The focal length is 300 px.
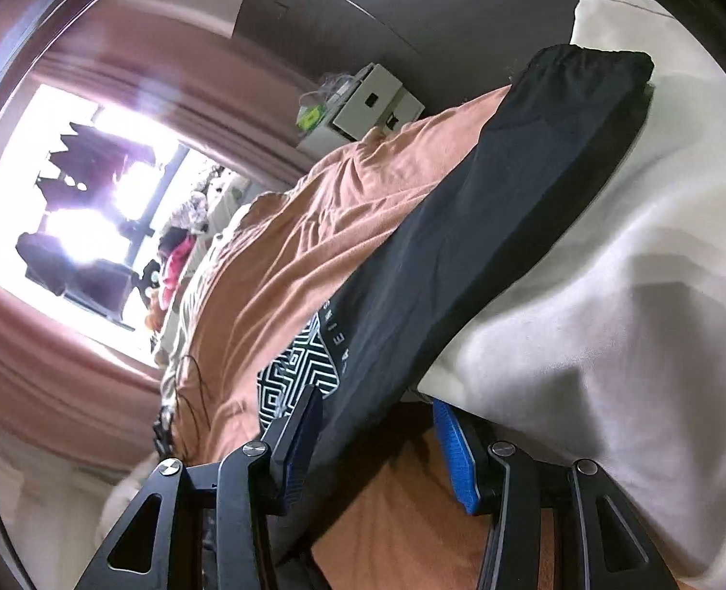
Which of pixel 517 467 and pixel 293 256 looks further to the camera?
pixel 293 256

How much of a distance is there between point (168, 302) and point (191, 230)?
44.3 cm

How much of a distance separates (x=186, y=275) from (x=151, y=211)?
1051 mm

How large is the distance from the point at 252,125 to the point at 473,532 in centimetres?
150.8

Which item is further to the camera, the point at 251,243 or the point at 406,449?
the point at 251,243

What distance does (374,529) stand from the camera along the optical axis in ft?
0.422

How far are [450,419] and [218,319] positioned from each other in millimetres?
564

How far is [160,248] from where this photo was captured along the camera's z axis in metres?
1.348

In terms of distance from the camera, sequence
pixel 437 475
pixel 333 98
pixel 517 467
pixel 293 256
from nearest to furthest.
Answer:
pixel 517 467, pixel 437 475, pixel 293 256, pixel 333 98

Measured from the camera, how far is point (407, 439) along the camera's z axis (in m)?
0.146

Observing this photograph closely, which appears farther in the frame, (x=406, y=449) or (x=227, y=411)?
(x=227, y=411)

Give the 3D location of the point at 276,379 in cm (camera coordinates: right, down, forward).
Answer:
(-7.7, 7.4, 24.8)

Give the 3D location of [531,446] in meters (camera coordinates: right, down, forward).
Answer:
(0.055, 0.049, 0.076)

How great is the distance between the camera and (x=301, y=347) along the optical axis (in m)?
0.237

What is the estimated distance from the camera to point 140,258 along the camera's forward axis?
177.4 cm

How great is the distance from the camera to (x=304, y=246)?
42.0cm

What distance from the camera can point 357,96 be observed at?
0.986 meters

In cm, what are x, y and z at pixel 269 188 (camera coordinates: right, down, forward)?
(-43.4, -49.7, 127.0)

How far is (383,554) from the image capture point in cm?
11.5

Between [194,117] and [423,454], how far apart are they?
1.495 meters

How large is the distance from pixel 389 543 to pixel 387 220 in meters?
0.240

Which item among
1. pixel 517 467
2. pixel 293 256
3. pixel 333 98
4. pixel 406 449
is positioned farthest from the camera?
pixel 333 98

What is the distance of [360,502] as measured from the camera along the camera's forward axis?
0.480 ft
